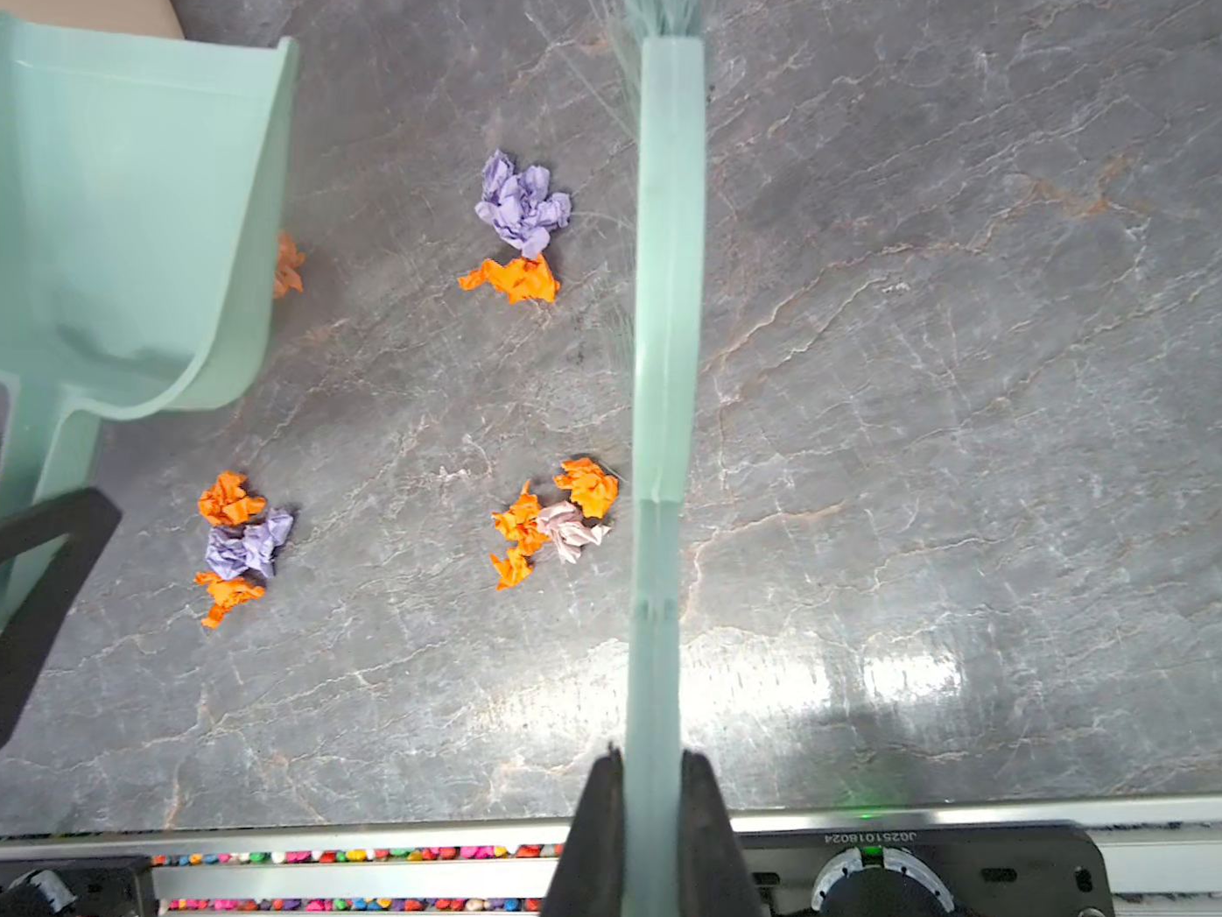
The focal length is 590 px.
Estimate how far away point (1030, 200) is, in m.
0.273
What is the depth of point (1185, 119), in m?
0.256
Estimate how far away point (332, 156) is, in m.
0.376
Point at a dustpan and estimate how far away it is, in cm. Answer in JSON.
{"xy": [113, 223], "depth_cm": 22.8}
